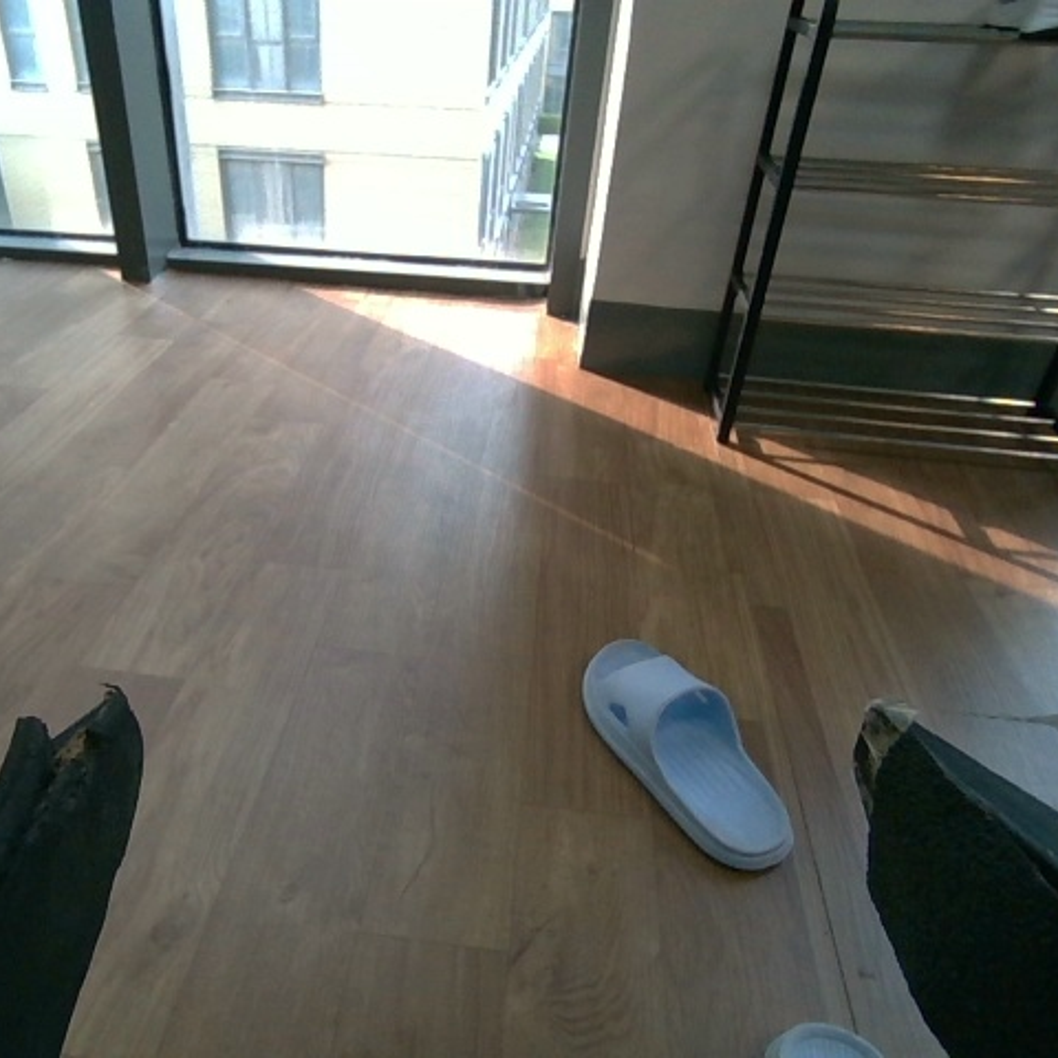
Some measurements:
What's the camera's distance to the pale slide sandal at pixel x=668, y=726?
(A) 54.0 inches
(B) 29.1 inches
(B) 29.1 inches
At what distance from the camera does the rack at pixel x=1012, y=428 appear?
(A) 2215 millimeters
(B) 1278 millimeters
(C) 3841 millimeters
(B) 1278 millimeters
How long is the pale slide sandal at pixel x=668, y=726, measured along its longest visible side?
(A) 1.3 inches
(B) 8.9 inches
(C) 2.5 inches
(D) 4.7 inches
(B) 8.9 inches
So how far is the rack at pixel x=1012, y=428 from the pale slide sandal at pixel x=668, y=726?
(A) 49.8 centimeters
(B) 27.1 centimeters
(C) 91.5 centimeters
(C) 91.5 centimeters
